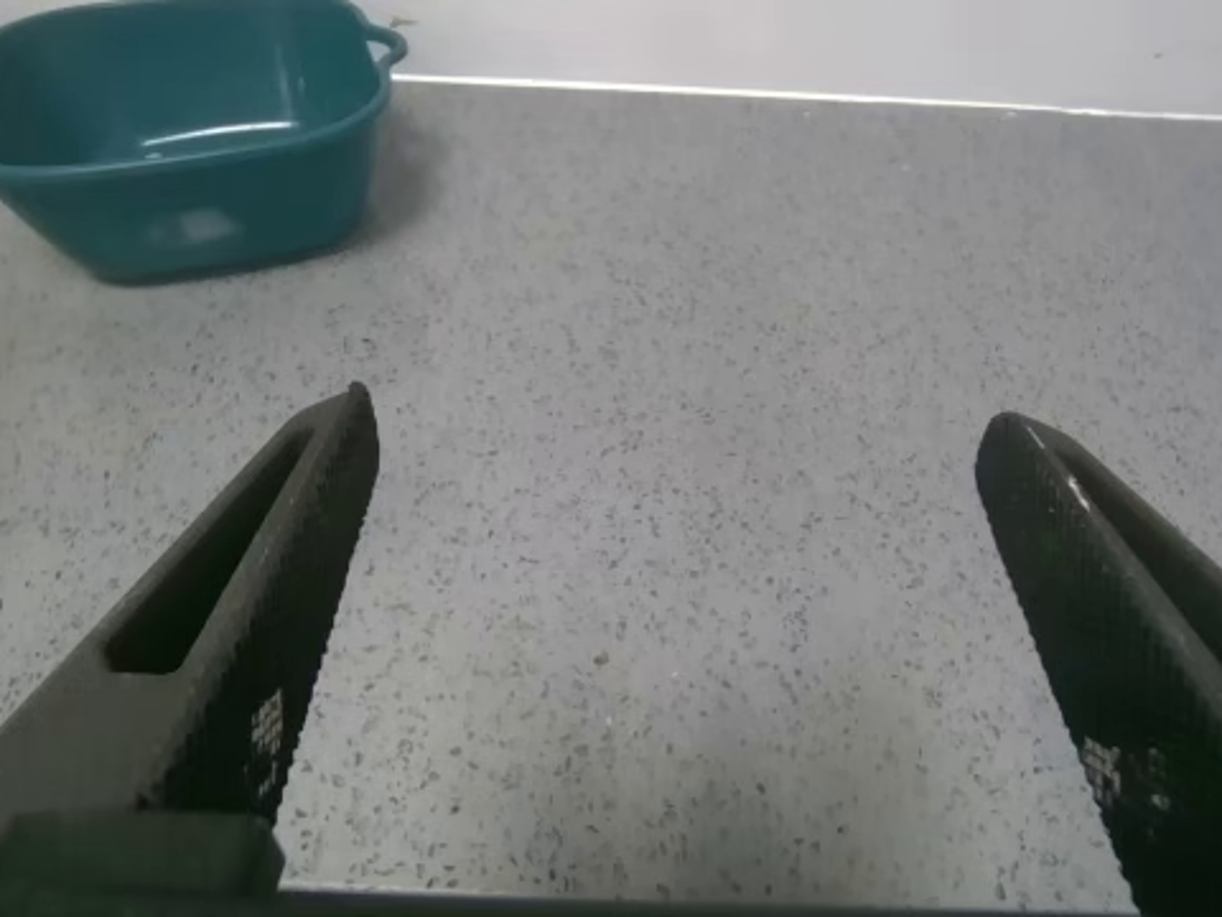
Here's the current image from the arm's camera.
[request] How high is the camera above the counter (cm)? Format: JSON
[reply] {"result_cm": 25.6}
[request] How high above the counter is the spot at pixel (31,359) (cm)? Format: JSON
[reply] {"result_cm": 0.0}
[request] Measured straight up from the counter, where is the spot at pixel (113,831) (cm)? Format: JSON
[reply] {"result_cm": 19.1}
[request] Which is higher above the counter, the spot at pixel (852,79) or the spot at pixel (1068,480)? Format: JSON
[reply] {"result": "spot at pixel (1068,480)"}
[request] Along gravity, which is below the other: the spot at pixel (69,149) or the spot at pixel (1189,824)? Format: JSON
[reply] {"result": "spot at pixel (69,149)"}
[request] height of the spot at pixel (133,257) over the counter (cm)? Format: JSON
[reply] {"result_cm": 2.3}
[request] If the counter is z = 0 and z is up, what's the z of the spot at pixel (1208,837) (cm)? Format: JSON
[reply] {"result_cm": 18.1}
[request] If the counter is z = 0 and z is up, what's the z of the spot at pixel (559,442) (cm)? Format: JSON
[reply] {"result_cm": 0.0}
